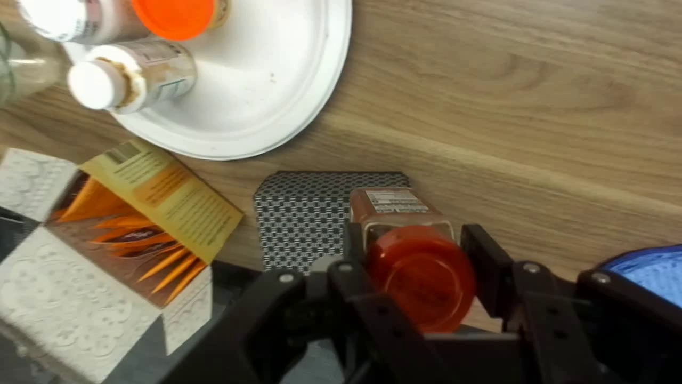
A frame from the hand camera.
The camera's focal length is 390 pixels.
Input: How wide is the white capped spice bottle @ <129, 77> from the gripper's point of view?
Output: About 4.2cm
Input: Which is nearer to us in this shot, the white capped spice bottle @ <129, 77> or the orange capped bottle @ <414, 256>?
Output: The orange capped bottle
